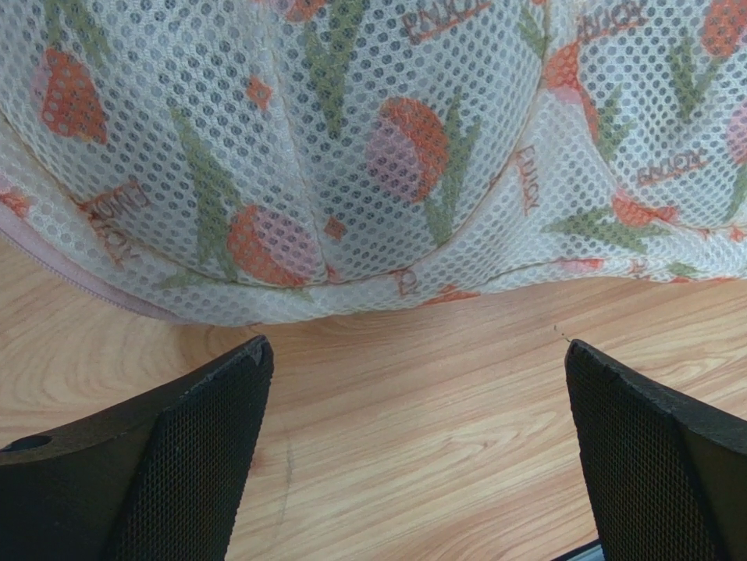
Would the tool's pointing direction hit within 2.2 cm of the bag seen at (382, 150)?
No.
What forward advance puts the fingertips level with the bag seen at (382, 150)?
2.4 cm.
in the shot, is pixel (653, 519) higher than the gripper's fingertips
No.
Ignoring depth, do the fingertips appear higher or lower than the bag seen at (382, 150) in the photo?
Lower.
